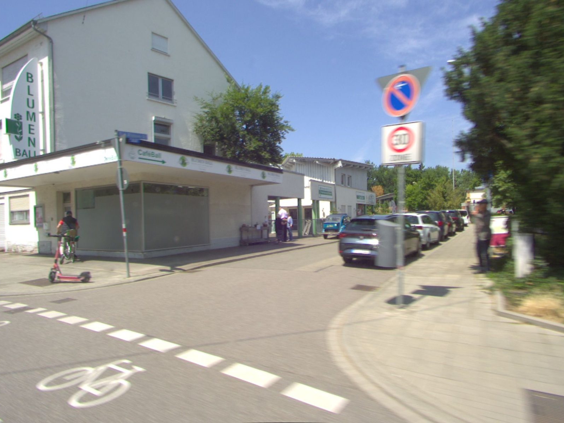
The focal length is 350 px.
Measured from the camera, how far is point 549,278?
5.43 m

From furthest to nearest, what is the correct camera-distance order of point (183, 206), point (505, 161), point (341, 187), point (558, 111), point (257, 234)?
point (341, 187)
point (257, 234)
point (183, 206)
point (505, 161)
point (558, 111)

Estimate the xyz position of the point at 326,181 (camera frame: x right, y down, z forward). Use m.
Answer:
(4.16, -2.76, 32.61)

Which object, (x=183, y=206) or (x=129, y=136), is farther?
(x=183, y=206)

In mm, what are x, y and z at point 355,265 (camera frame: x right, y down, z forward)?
(2129, 1525, 10065)

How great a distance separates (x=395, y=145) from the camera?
5323 millimetres

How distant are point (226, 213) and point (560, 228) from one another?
42.7 ft

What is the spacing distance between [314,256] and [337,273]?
3.84 m

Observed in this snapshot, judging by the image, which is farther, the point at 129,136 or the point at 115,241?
the point at 115,241

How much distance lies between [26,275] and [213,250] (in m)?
6.84

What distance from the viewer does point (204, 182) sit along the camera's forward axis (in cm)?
1526

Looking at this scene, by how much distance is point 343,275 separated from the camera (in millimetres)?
8699

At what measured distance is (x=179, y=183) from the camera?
46.1 ft

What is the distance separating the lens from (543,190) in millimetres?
6021

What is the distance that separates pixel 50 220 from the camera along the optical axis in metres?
15.8

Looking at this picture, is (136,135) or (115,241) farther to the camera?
(115,241)

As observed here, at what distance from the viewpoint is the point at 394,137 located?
536cm

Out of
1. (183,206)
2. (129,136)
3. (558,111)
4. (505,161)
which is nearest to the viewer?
(558,111)

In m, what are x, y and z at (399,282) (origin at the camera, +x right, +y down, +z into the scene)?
(2.48, 1.45, 7.25)

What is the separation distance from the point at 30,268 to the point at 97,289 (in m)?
5.58

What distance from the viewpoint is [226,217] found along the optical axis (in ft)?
54.1

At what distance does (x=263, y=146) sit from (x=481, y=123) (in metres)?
15.5

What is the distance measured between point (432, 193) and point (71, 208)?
164ft
